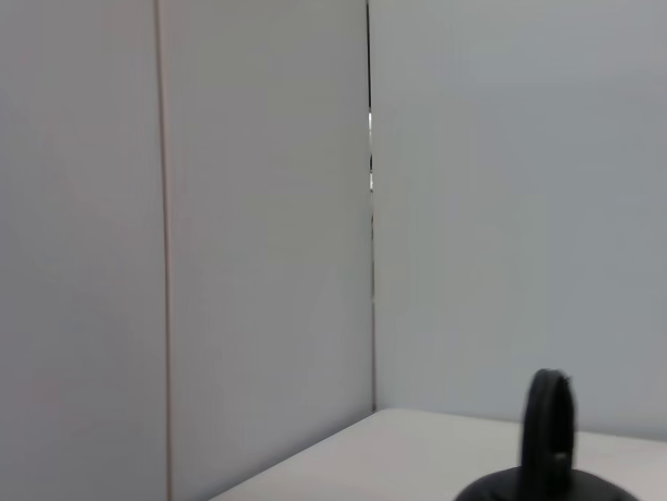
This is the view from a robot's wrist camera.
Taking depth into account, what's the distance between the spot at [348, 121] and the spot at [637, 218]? roughly 366 millimeters
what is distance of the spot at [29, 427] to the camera It's 464 millimeters away.
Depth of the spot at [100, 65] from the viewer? It's about 514 millimeters away.
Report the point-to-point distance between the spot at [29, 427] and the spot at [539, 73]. Close to 667 millimeters.
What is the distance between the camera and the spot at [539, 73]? Somewhere near 811 millimeters.
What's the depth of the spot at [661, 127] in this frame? The spot at [661, 127] sits about 753 millimeters away.
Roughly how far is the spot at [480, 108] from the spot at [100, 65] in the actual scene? I'd say 496 millimeters.
